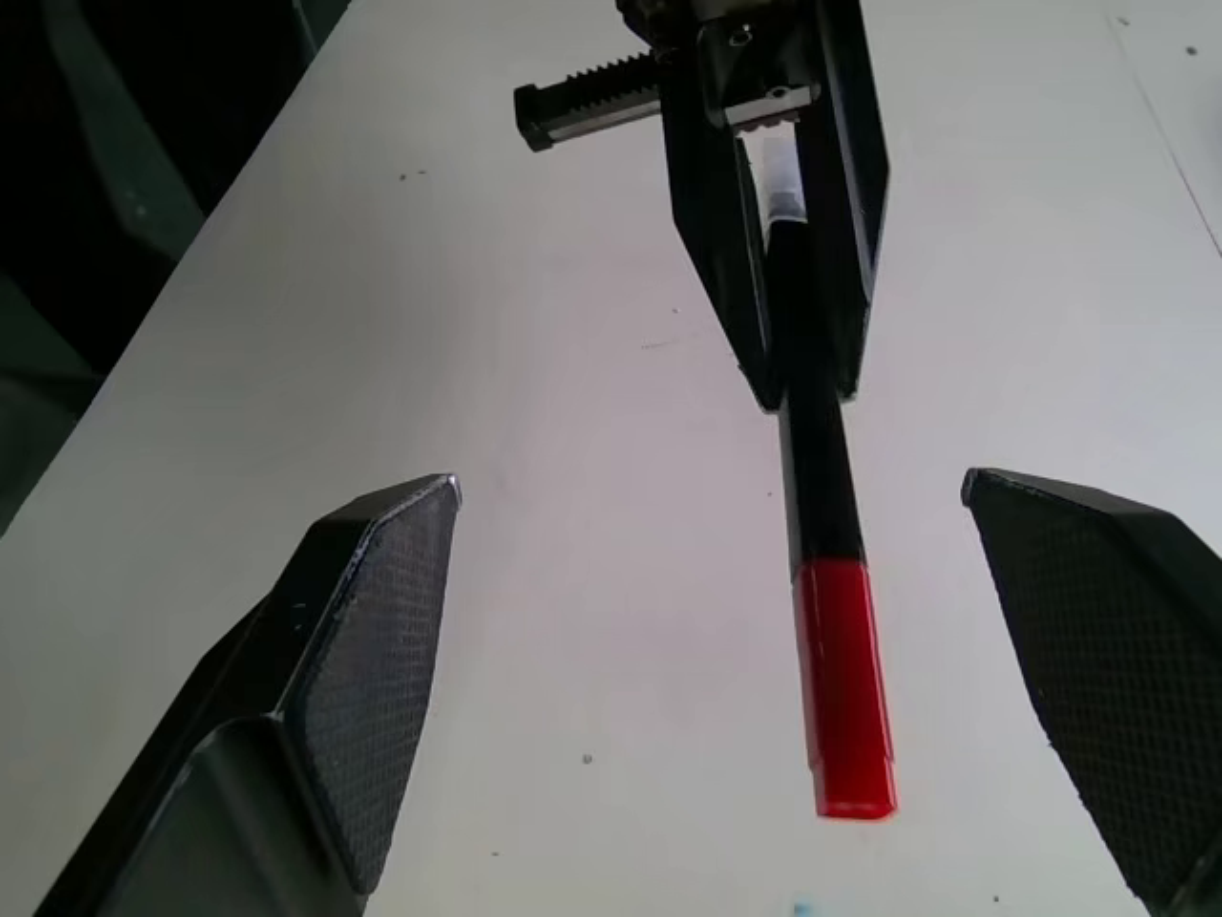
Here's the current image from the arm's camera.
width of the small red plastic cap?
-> 1 cm
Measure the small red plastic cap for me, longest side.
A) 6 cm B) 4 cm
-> B
